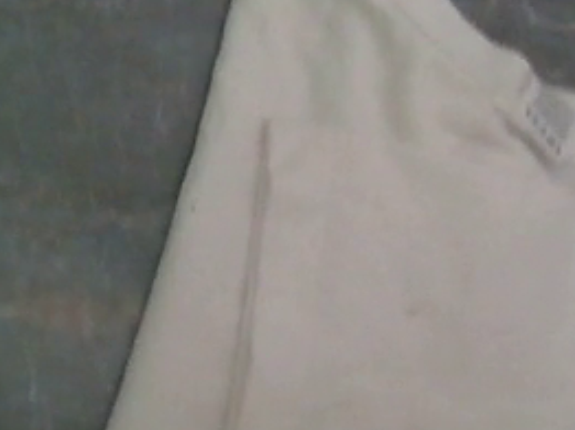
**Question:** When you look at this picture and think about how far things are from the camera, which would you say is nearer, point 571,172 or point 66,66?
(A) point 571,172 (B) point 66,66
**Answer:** (B) point 66,66

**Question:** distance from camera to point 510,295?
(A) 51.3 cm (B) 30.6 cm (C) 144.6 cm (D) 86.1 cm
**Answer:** (B) 30.6 cm

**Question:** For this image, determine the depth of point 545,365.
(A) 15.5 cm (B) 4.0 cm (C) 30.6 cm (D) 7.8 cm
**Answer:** (C) 30.6 cm

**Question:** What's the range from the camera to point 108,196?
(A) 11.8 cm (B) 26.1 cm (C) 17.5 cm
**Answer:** (B) 26.1 cm

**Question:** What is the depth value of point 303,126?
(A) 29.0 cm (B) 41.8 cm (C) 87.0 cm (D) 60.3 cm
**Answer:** (A) 29.0 cm

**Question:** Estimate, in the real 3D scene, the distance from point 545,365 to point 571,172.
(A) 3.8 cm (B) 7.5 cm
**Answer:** (B) 7.5 cm

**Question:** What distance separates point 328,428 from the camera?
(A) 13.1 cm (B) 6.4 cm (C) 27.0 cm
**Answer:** (C) 27.0 cm

